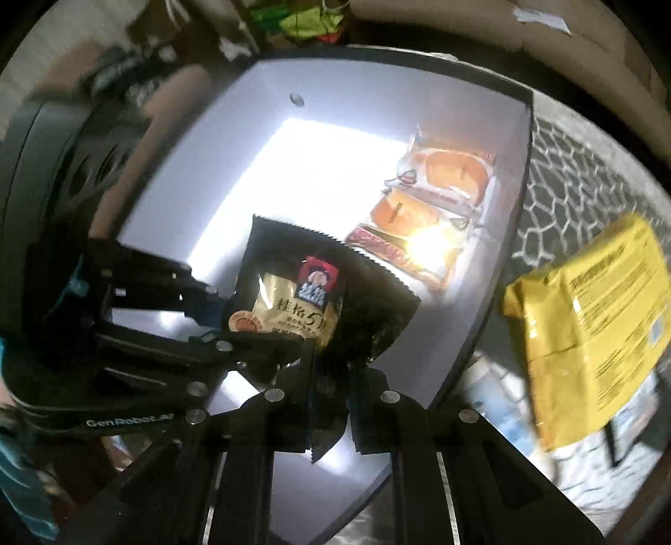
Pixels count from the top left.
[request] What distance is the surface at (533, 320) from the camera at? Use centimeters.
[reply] About 13.9 cm
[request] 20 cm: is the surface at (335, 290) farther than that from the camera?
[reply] No
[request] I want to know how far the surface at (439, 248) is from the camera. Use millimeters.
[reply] About 178 mm
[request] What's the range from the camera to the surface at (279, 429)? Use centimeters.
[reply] About 6.7 cm
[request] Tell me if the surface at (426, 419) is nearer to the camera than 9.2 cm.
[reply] Yes
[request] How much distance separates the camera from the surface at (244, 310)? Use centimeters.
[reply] About 12.4 cm
